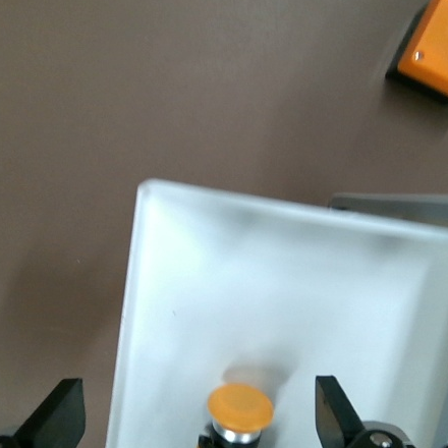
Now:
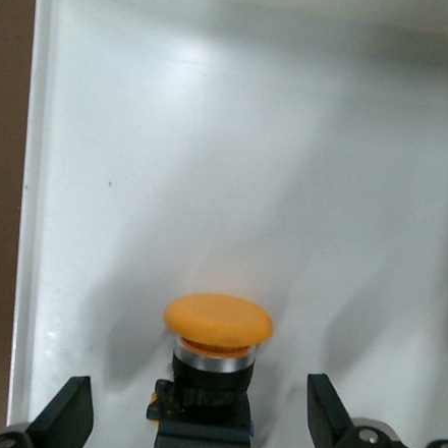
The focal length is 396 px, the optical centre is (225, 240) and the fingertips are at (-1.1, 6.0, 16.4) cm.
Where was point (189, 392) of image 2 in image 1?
out of view
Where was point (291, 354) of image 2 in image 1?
[285, 424]
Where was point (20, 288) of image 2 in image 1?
[117, 378]
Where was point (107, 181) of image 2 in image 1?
[172, 311]
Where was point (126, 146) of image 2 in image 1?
[186, 290]
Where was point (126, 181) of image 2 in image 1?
[184, 311]
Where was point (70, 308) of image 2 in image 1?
[145, 388]
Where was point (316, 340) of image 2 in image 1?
[301, 415]
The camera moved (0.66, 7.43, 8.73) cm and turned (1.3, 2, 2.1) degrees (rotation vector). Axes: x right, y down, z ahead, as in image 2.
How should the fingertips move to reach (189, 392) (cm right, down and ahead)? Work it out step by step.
Same point in image 1: out of view, so can't triangulate
Depth ~ 13.7 cm
Right of the camera = (x - centre x) * depth / focal length = (189 - 225) * 13.7 / 396 = -1.2 cm
Down from the camera = (y - centre y) * depth / focal length = (392 - 240) * 13.7 / 396 = 5.3 cm
Offset = (right, down, depth) - fingertips = (-1.2, 5.3, 13.7) - (-1.1, 6.0, 16.4) = (-0.1, -0.7, -2.7) cm
Would closing now pinch that exact spot? maybe
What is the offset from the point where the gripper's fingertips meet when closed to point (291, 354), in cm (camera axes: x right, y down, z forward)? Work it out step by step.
Same point in image 1: (285, 424)
Lens distortion: small
Corrected for the turn = (285, 424) rotated by (-1.3, -2, -2.1) degrees = (278, 432)
Disparity in y = 432 - 354 = 78 px
Pixels from centre = 432 - 240 = 192 px
Depth = (focal length * move down - pixels from centre * move ahead) / disparity = (396 * 7.43 - 192 * 8.73) / 78 = (2942.28 - 1676.16) / 78 = 1266.12 / 78 = 16.2 cm
Right of the camera = (x - centre x) * depth / focal length = (291 - 225) * 16.2 / 396 = 2.7 cm
Down from the camera = (y - centre y) * depth / focal length = (354 - 240) * 16.2 / 396 = 4.7 cm
Offset = (right, down, depth) - fingertips = (2.7, 4.7, 16.2) - (-1.1, 6.0, 16.4) = (3.8, -1.3, -0.2) cm
Would closing now pinch that exact spot? maybe
